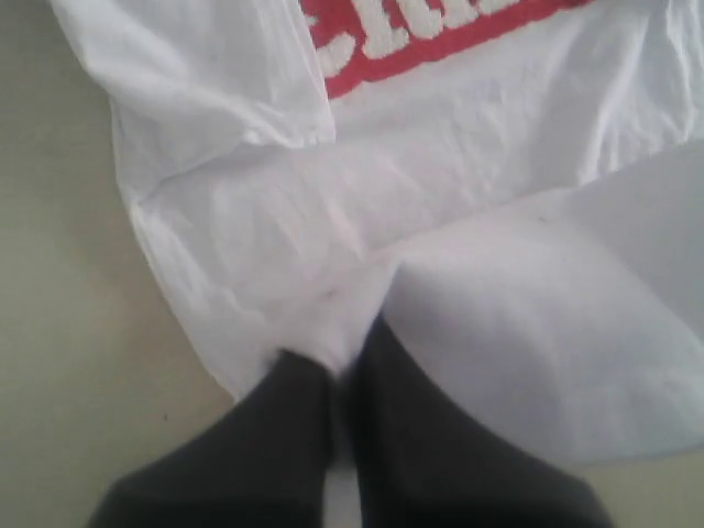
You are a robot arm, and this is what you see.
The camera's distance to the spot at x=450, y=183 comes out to 28.7 centimetres.
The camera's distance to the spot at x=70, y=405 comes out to 22.7 centimetres.
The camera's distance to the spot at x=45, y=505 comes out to 22.1 centimetres.
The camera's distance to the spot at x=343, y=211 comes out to 26.7 centimetres.
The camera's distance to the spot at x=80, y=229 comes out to 23.6 centimetres.
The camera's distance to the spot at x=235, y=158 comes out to 25.3 centimetres.
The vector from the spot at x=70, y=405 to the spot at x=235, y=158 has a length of 12.6 centimetres.
